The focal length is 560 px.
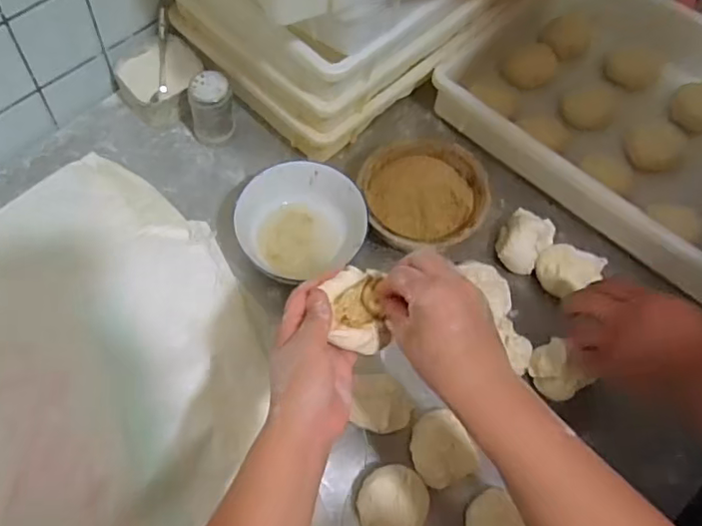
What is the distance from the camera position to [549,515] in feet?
1.183

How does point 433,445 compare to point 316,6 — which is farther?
point 433,445

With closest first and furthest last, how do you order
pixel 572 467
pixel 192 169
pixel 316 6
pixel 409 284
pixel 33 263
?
pixel 572 467 → pixel 409 284 → pixel 316 6 → pixel 33 263 → pixel 192 169

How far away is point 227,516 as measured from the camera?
0.349 metres

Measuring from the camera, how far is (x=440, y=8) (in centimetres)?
65.4

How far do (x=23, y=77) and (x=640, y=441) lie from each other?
79.4 cm

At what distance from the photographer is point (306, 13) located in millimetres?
478

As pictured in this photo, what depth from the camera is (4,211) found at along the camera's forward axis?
25.07 inches

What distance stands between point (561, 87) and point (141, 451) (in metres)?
0.686

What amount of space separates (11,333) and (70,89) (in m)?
0.337

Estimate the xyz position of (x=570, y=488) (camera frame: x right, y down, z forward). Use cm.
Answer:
(12.5, 13.4, 36.0)

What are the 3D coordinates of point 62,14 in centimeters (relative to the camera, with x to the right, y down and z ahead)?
(-34.3, -29.6, 62.7)

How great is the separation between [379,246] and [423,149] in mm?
128

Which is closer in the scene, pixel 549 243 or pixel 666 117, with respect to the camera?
pixel 549 243

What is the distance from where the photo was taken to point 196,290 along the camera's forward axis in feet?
2.023

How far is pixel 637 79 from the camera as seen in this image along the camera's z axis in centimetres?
85.8

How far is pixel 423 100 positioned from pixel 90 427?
587 mm

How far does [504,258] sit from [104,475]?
487 mm

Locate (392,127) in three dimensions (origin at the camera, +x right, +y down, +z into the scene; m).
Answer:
(0.048, -0.179, 0.774)

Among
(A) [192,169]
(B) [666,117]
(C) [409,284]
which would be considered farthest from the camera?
(B) [666,117]

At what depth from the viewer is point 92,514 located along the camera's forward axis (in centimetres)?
49.1

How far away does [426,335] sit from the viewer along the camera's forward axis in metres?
0.400

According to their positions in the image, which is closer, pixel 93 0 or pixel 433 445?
pixel 433 445
